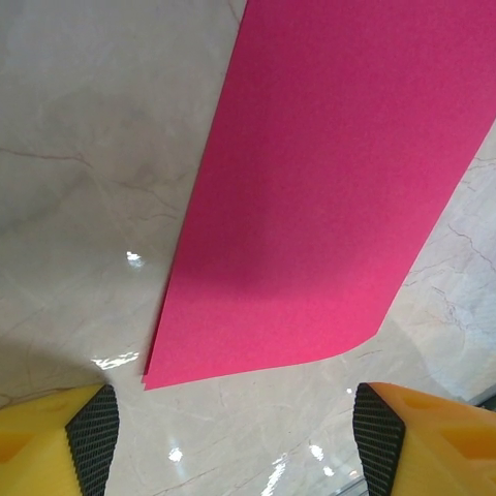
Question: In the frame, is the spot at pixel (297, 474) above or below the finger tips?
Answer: The spot at pixel (297, 474) appears below the finger tips in the frame.

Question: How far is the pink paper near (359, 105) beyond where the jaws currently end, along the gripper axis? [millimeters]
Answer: That'd be 26 millimeters.

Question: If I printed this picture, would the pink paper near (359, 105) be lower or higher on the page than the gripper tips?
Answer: The pink paper near (359, 105) is higher in the picture.

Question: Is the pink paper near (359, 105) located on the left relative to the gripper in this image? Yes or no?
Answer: no

